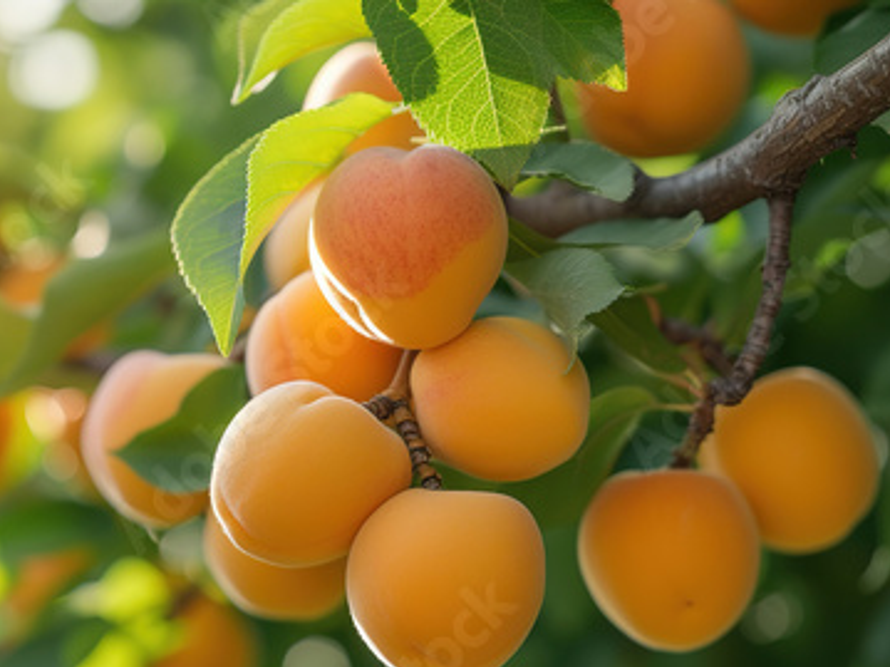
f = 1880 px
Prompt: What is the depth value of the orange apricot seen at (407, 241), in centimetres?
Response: 43.7 cm.

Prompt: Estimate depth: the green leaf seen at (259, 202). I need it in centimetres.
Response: 46.0 cm.

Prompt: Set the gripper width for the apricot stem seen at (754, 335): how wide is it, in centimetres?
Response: 0.6 cm.

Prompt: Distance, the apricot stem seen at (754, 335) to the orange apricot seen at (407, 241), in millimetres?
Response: 97 mm.

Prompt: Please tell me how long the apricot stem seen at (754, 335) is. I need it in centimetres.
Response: 7.4 cm.

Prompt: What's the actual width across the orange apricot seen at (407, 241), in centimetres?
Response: 4.7 cm.

